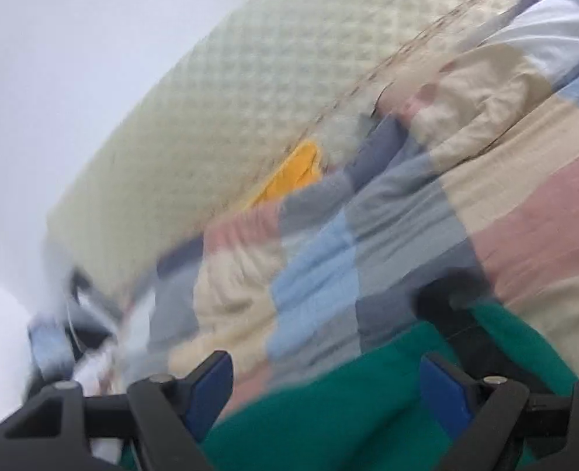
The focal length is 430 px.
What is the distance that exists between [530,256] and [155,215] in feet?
3.940

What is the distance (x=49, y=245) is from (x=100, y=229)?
34.2cm

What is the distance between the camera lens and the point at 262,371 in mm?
627

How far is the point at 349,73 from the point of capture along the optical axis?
46.25 inches

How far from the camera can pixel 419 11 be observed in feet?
3.560

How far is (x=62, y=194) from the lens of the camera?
1.511m

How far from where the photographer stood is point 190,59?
4.000ft

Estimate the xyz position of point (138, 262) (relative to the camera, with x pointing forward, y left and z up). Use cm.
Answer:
(146.6, 52.0, -8.7)

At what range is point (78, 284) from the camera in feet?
5.410

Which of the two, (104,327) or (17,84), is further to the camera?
(104,327)

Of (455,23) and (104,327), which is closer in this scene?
(455,23)

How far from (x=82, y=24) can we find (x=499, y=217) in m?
1.443

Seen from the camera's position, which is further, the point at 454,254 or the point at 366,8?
the point at 366,8

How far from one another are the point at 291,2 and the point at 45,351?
150.2 centimetres

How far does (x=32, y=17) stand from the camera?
1277 mm

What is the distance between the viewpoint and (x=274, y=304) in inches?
29.48

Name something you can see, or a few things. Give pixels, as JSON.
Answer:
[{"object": "green garment", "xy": [347, 420]}]

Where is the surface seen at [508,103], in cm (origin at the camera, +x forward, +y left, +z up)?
(63.9, -35.1, 22.1)
